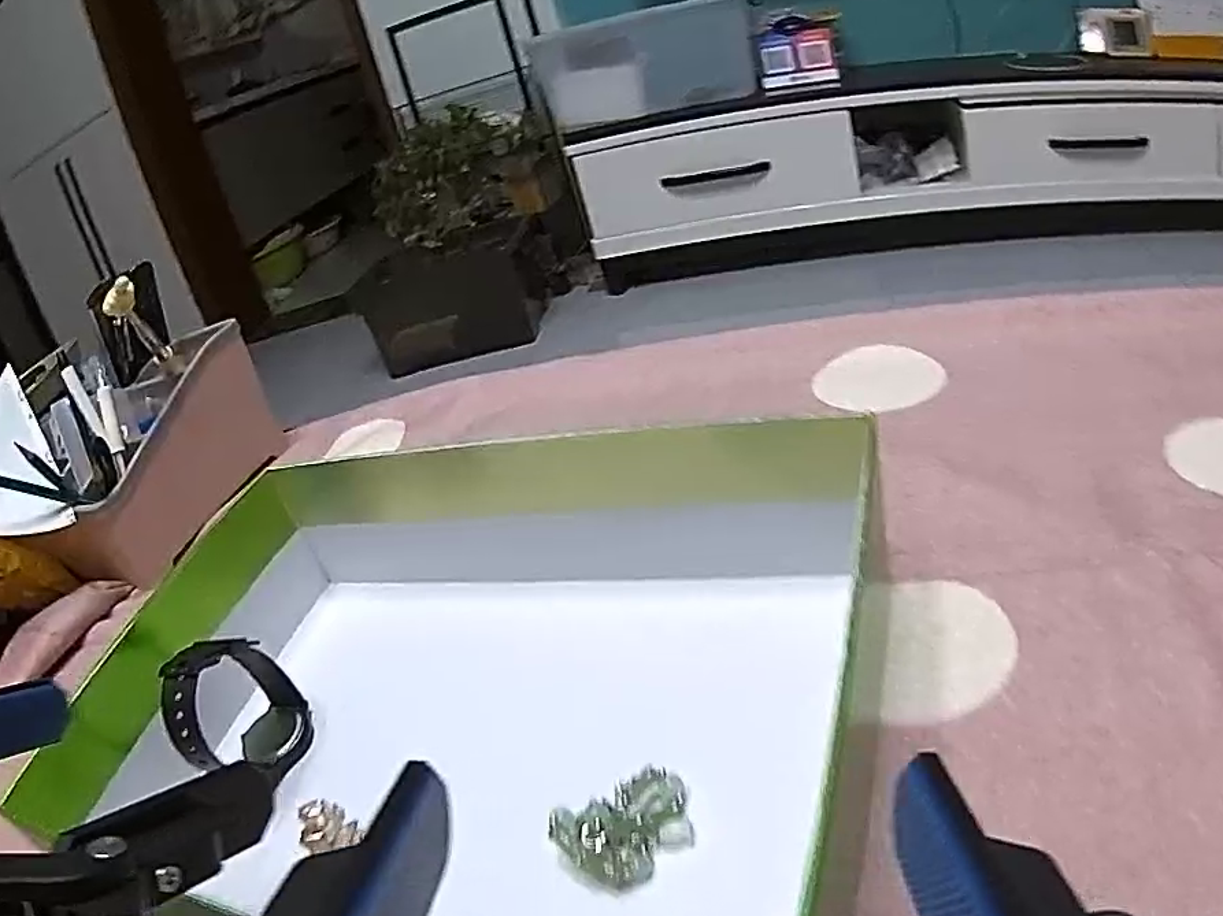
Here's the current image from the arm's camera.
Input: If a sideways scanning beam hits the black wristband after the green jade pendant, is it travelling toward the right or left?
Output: left
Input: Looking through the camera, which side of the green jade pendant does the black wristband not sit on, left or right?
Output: right
